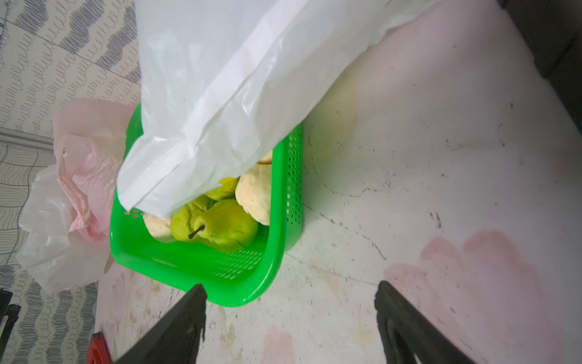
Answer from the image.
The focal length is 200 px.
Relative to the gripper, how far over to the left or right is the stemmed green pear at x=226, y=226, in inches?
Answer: Left 2.9 inches.
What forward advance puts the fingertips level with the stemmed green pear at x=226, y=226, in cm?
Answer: 12.9 centimetres.
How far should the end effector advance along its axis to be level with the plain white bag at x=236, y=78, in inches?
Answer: 2.3 inches.
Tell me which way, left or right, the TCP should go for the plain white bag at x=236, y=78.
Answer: Left.
